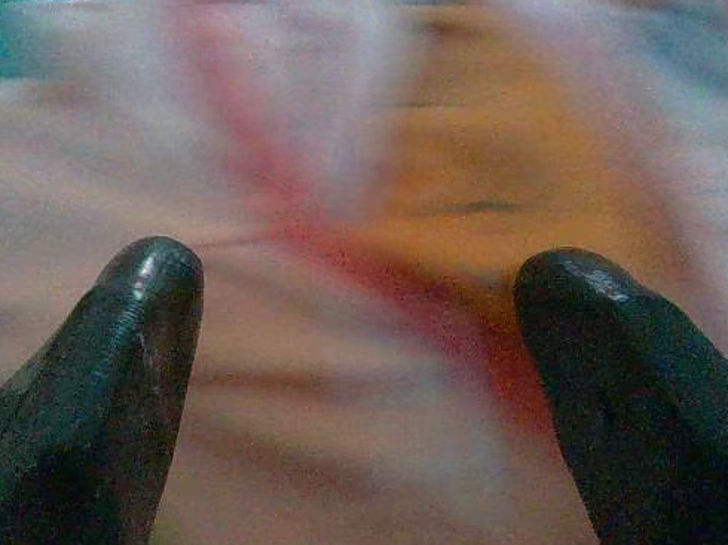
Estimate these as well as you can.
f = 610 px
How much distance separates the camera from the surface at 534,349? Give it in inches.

3.8 inches

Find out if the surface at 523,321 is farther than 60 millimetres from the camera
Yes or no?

Yes

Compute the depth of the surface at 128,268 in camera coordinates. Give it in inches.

3.3 inches

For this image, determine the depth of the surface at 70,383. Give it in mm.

61 millimetres

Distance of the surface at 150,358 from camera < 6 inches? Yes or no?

Yes

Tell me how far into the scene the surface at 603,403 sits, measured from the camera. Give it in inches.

3.1 inches

